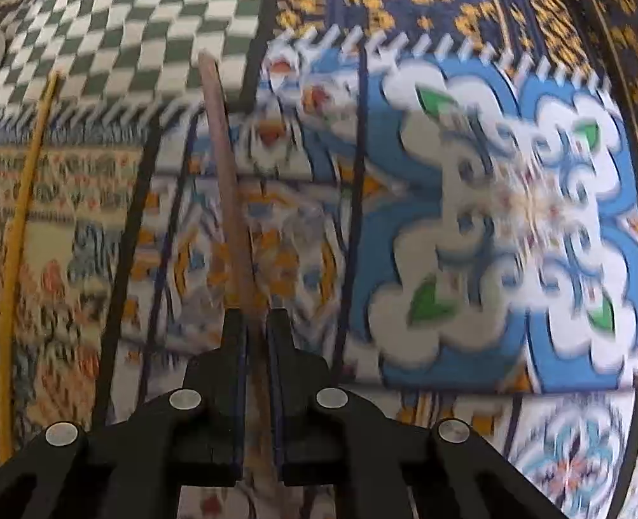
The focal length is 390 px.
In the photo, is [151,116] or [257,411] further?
[151,116]

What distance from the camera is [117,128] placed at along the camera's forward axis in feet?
0.491

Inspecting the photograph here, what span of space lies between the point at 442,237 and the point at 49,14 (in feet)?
0.853

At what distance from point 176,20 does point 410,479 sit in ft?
0.671

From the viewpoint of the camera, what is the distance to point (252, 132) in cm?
14.3

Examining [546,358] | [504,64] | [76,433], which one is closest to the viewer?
[76,433]

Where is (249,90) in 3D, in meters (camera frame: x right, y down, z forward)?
(-0.027, -0.068, 0.147)

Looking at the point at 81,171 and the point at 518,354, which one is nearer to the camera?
the point at 518,354

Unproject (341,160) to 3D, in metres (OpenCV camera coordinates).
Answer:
(0.009, -0.035, 0.139)

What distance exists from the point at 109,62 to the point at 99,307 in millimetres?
121

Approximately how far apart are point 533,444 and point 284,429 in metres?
0.103

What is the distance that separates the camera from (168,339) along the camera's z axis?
0.436 ft

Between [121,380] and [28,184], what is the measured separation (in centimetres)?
10.5

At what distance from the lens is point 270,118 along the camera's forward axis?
143 millimetres

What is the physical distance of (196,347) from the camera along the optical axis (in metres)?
0.132

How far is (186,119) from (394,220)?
0.092m

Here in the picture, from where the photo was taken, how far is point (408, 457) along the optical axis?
7.1 cm

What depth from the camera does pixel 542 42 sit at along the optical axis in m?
0.148

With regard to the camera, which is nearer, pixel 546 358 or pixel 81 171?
pixel 546 358

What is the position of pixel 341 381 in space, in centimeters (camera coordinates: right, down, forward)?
(0.9, 4.1, 12.8)

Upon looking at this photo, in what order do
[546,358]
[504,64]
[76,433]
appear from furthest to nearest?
[504,64] > [546,358] > [76,433]

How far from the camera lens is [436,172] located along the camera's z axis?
0.137 metres

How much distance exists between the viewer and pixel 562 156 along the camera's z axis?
137 mm
